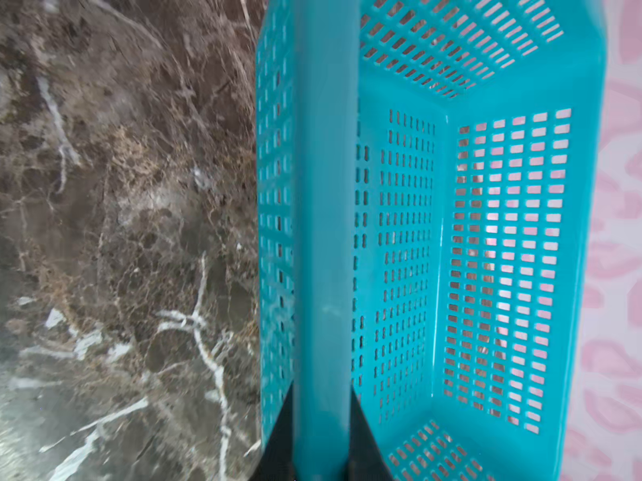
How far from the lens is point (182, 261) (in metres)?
0.20

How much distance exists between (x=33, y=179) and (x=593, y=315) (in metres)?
0.61

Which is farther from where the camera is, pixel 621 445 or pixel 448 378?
pixel 621 445

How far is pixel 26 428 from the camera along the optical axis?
154 millimetres

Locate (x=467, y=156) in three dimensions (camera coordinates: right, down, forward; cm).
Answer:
(13.2, -7.1, 24.5)

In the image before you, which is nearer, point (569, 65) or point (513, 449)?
point (569, 65)

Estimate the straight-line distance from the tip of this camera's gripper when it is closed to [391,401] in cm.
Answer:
16.9

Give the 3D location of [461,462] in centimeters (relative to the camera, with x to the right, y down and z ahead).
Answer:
(12.0, 17.8, 23.2)

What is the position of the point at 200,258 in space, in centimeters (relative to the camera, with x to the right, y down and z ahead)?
(-9.1, 1.3, 20.3)

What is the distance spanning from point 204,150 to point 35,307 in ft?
0.45

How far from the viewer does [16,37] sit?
0.485 feet

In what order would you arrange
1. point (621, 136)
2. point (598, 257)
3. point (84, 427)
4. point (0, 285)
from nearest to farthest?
point (0, 285), point (84, 427), point (621, 136), point (598, 257)

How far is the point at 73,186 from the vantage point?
163 mm

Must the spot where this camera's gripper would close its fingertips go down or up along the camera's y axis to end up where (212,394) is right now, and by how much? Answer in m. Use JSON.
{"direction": "down", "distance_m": 0.062}

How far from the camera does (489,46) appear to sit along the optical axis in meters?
0.18

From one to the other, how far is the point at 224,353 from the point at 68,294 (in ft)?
0.35

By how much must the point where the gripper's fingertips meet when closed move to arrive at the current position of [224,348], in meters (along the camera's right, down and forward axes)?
(-0.075, 0.030, 0.121)

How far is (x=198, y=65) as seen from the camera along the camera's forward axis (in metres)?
0.20

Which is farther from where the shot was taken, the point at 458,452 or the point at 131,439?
the point at 458,452

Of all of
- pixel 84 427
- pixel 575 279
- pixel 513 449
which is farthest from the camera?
pixel 513 449

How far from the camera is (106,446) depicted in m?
0.17

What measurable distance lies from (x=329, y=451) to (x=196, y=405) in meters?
0.19

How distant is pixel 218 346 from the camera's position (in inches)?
8.37

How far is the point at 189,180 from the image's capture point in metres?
0.20

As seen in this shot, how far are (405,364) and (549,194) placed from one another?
17.0 centimetres

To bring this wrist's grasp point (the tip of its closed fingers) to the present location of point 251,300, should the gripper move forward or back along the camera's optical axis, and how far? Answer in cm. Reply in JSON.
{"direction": "forward", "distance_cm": 13.1}

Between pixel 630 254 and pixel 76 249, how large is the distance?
0.56 metres
